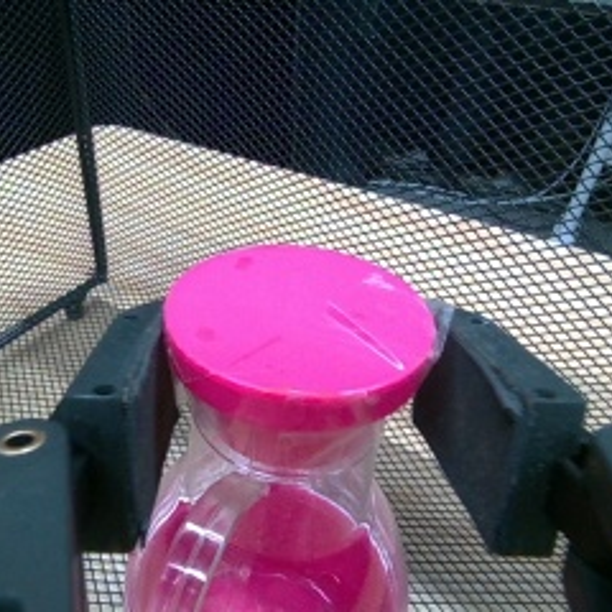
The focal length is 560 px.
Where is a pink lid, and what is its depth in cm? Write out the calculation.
Location: (299, 327)
Edge pixels: (167, 337), (434, 337)
Size in pixels = 434 - 167 = 267 px
True size: about 3.5 cm
Depth = focal length * true size / size in pixels = 560 * 3.5 / 267 = 7.3 cm
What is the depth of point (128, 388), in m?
0.071
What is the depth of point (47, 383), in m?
0.246
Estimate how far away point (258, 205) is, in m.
0.383
